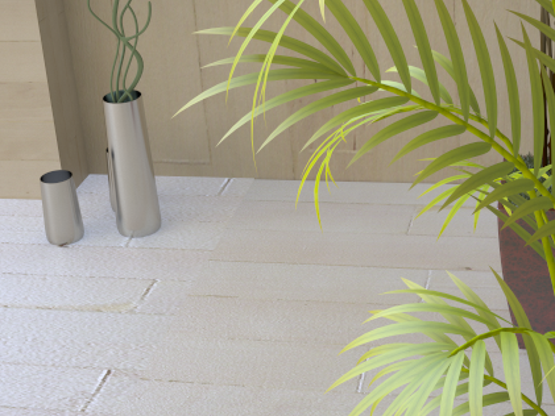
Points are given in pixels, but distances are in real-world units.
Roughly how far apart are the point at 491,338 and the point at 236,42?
0.87 m

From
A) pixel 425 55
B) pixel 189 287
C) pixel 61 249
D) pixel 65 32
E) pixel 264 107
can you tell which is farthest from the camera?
pixel 65 32

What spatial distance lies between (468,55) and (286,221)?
500 mm

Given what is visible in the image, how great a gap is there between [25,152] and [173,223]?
1.23 feet

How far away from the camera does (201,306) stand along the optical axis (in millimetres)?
2114

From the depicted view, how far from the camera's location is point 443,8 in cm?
108

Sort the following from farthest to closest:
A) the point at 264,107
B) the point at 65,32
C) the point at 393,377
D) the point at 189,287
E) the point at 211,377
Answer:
the point at 65,32 → the point at 189,287 → the point at 211,377 → the point at 393,377 → the point at 264,107

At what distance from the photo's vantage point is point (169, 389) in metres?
1.90

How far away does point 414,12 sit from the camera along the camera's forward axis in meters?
1.07

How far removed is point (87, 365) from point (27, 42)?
0.76 m

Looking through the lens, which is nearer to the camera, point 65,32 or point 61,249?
point 61,249

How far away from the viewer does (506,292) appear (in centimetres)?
133

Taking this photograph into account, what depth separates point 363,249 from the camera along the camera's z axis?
2.25 m

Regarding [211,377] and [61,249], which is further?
[61,249]

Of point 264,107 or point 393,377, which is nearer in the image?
point 264,107

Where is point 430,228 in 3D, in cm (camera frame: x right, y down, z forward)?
(30, 4, 230)

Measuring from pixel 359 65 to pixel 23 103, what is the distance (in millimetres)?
713

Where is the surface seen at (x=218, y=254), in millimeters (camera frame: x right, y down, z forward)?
(-114, 88, 2280)

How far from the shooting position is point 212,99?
8.26ft

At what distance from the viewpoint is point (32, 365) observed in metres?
1.99

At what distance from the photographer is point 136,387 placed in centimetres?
191

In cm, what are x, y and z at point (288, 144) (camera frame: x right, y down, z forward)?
(2, -14, 253)

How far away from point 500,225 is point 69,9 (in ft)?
3.80
